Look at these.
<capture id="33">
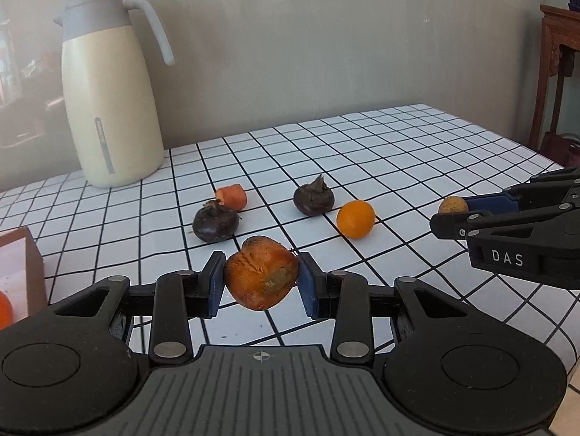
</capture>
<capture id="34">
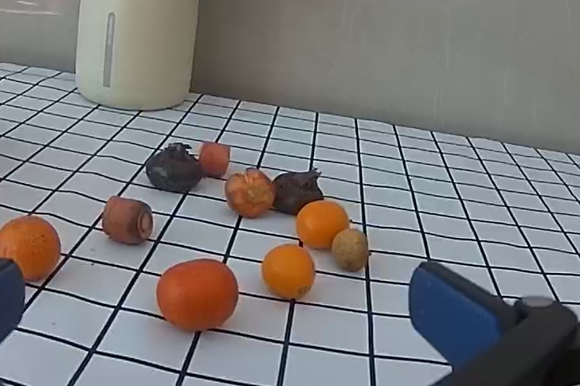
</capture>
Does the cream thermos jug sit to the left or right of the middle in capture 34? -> Left.
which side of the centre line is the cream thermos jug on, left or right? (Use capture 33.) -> Left.
